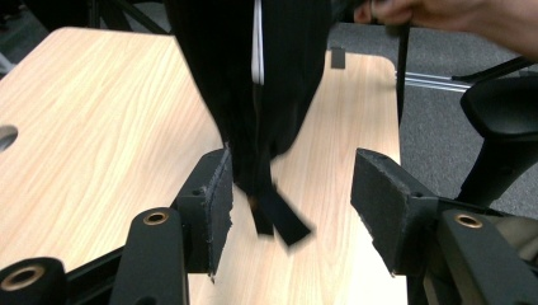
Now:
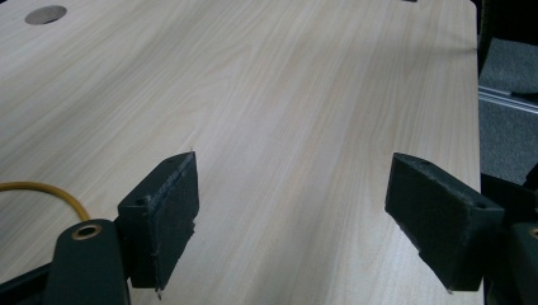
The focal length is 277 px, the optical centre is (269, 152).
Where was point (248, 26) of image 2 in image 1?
[197, 123]
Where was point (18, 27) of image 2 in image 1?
out of view
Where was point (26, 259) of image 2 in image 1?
out of view
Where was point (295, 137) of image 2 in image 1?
[254, 248]
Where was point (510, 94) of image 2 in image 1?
[451, 79]
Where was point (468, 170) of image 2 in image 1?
hidden
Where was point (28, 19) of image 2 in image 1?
out of view
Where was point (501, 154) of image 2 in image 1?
[450, 138]
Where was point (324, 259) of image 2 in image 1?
out of view
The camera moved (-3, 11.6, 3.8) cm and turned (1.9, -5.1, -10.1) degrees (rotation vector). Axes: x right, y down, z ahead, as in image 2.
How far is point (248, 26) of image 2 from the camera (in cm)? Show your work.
Same point in image 1: (197, 123)
Lens distortion: small
Without the rotation = (197, 123) rotated by (-1.9, 5.1, 10.1) degrees = (228, 123)
Disparity in y = 123 − 26 = 97 px
Pixels from centre = 123 − 152 = -29 px
Depth = (focal length × move down − pixels from centre × move ahead) / disparity = (277 × 11.6 − (-29) × 3.8) / 97 = (3213.2 − (-110.2)) / 97 = 3323.4 / 97 = 34.3 cm
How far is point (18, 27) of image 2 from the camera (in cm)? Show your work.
Same point in image 1: out of view, so can't triangulate
Estimated depth ≈ 34.1 cm
